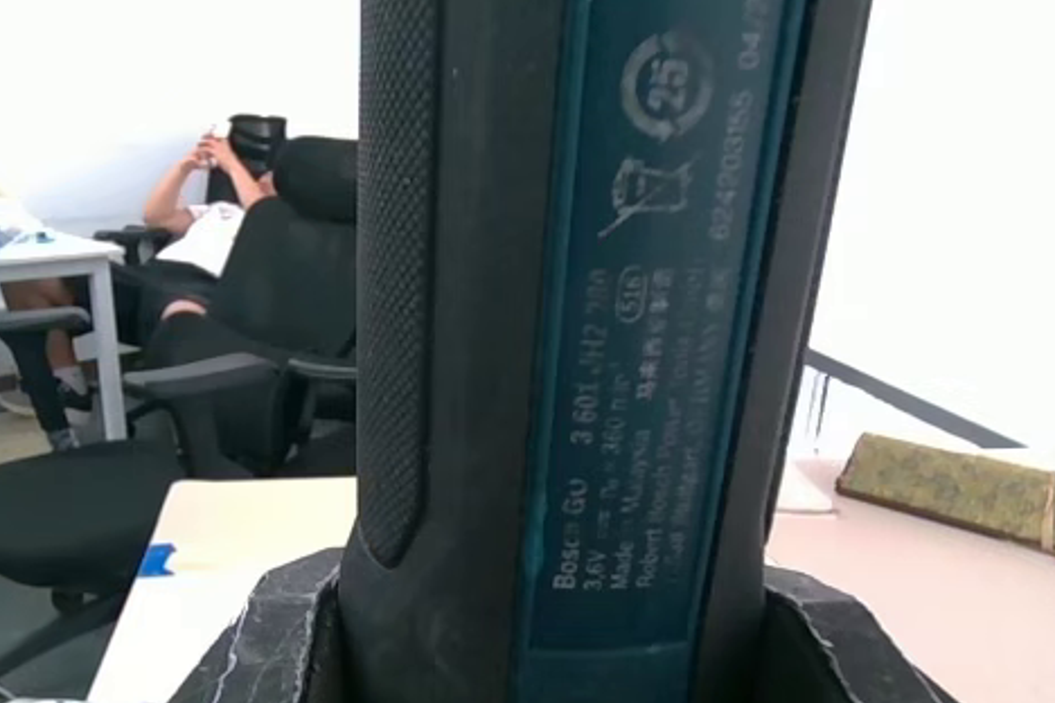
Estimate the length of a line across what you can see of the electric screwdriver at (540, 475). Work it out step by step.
True size ≈ 3.1 cm
Opposite edges: (359, 469), (774, 485)
Size in the image = √((774 - 359)² + (485 - 469)²) = 415 px
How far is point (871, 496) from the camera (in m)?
0.63
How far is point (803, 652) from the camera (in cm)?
7.0
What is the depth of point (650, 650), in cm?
6.7
